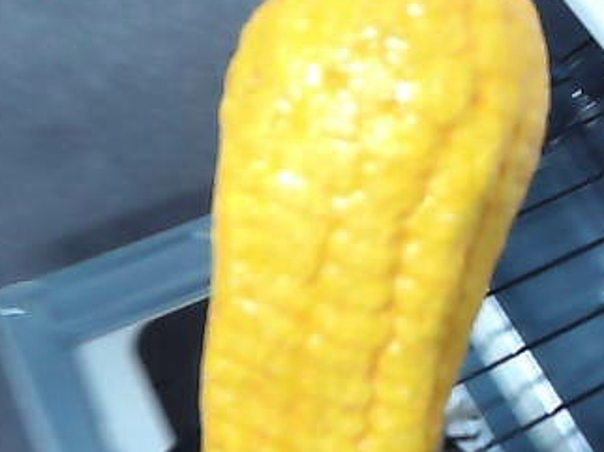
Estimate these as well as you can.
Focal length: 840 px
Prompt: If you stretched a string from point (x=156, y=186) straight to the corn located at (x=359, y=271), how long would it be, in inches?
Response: ~12.6 in.

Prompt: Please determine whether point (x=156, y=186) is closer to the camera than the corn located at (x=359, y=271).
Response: Nope.

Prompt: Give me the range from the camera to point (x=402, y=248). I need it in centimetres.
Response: ~9.0 cm.

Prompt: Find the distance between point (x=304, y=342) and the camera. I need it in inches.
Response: ~3.7 in.

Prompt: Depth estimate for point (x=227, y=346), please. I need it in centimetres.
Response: ~9.8 cm.

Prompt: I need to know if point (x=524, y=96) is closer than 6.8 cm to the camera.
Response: Nope.

